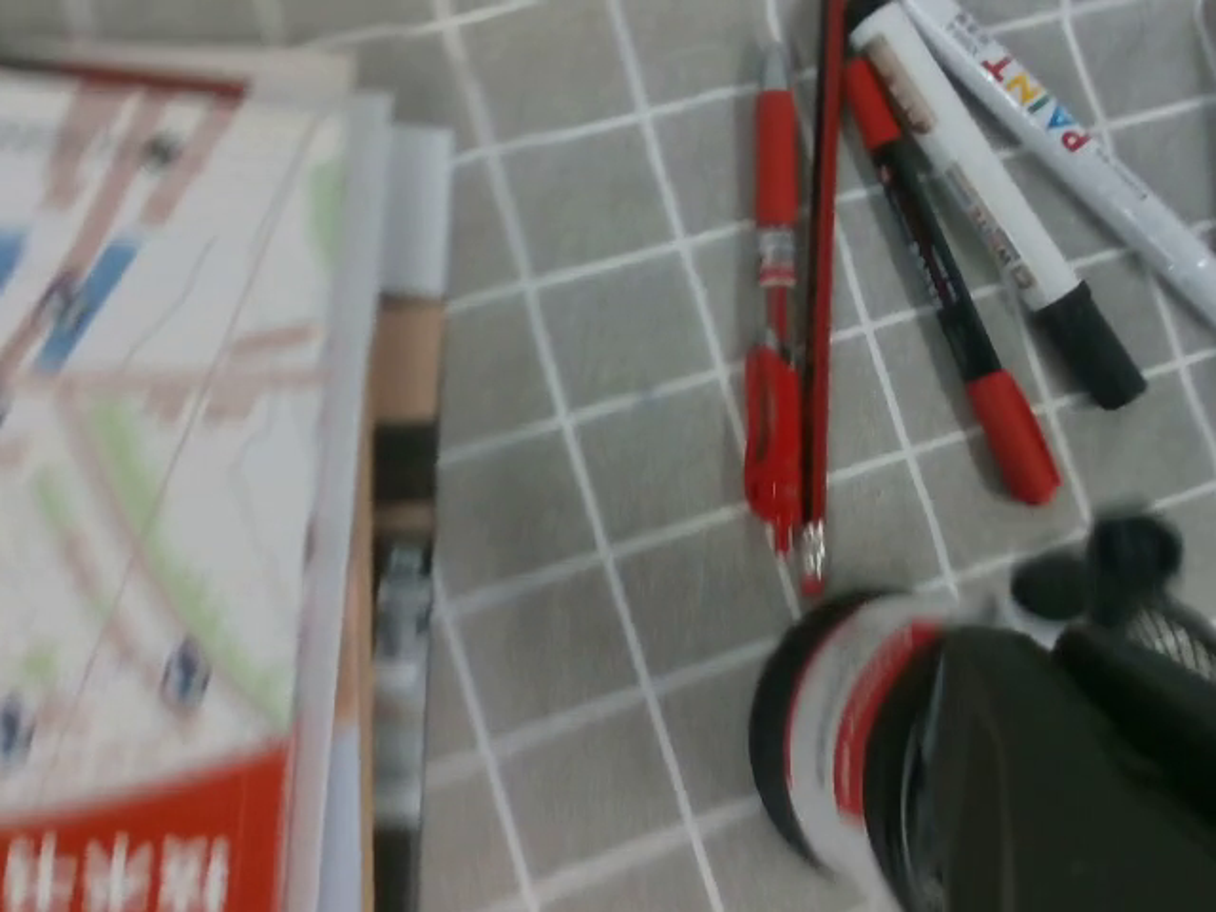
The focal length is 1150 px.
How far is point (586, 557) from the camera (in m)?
0.319
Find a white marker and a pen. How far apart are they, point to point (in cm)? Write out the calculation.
White marker: pixel (884, 37), depth ≈ 34.1 cm
Pen: pixel (1007, 418), depth ≈ 33.4 cm
Difference in the image plane ≈ 11.8 cm
Depth difference = 34.1 − 33.4 = 0.7 cm
Distance = √(difference in the image plane² + depth difference²) = √(11.8² + 0.7²) = 11.8 cm
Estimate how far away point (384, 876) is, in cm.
29.8
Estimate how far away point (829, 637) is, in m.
0.300
